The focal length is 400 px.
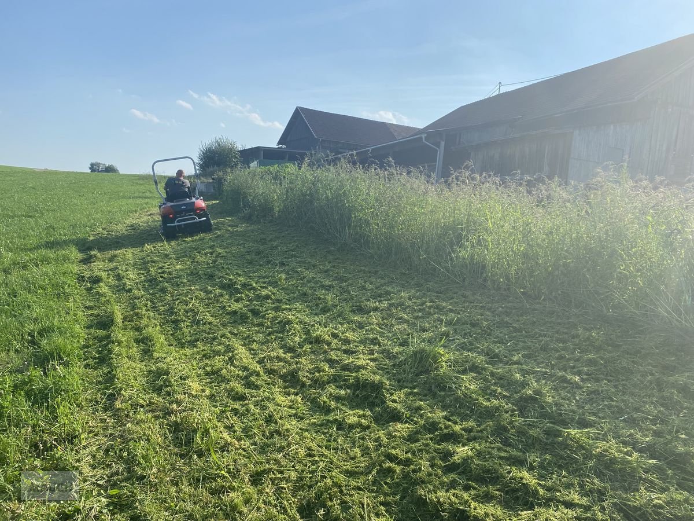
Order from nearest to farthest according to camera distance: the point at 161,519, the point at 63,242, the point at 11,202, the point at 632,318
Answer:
the point at 161,519, the point at 632,318, the point at 63,242, the point at 11,202

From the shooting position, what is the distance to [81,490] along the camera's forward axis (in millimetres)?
1975

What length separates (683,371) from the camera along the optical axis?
262 cm

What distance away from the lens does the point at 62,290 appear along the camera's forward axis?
4.96 metres

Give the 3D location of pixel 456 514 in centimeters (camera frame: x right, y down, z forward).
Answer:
(49, 114, 178)

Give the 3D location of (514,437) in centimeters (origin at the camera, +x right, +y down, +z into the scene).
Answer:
(92, 97, 217)

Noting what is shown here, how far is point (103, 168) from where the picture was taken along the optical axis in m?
73.9

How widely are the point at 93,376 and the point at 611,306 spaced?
4.39 m

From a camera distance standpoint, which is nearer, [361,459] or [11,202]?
[361,459]

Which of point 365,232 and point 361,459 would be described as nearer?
point 361,459

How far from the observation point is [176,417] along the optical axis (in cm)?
251

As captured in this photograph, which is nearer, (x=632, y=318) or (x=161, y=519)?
(x=161, y=519)

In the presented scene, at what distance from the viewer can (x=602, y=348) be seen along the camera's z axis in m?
2.99

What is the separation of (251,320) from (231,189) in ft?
34.0

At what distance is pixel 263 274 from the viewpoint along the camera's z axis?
547 centimetres

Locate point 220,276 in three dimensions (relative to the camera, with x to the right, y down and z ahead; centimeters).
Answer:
(-177, 23, 550)

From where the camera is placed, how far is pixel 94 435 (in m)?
2.39

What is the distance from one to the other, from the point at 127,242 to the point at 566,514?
28.3 ft

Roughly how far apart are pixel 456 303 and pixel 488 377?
1.39m

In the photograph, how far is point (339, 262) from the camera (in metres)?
5.75

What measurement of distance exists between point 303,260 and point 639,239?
13.4 ft

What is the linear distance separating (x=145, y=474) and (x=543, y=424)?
2184mm

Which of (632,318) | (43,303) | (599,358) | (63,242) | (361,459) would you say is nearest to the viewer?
(361,459)
